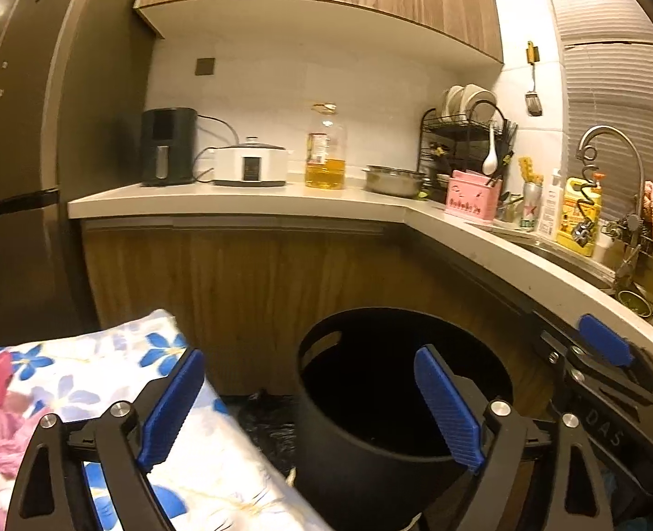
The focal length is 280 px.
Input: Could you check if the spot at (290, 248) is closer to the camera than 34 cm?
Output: Nope.
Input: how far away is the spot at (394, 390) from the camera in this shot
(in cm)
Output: 37.6 cm.
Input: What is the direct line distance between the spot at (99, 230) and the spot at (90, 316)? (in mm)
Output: 301 mm.
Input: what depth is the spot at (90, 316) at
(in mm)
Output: 673 mm.
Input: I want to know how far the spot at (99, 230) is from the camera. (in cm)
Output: 61.3 cm.
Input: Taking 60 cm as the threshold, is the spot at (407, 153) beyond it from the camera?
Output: Yep.
